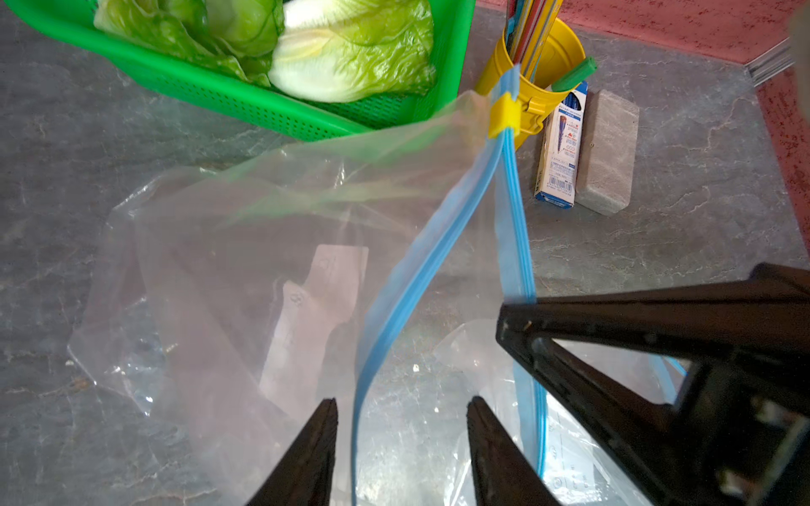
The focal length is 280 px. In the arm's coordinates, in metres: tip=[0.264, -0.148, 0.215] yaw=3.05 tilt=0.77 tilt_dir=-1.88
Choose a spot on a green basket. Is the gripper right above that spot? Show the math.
Green basket: pixel (249, 102)
Where the gripper would land: (362, 361)
Error right in the image ≈ -0.103 m
Error up in the image ≈ 0.194 m
Image right, in the arm's axes = (cos(yaw), sin(yaw)) = (cos(3.05), sin(3.05)) = (-0.996, 0.091)
Image up, in the arm's axes = (-sin(yaw), cos(yaw)) = (-0.091, -0.996)
Move = error right × image right + error up × image up = -0.103 × (-0.996, 0.091) + 0.194 × (-0.091, -0.996) = (0.085, -0.203) m
Target = tip + move = (0.264, -0.148) + (0.085, -0.203) = (0.349, -0.351) m
Length of the move = √(0.085² + (-0.203)²) = 0.220 m
Lined up (within 0.02 m)? 0.220 ≥ 0.02, so no
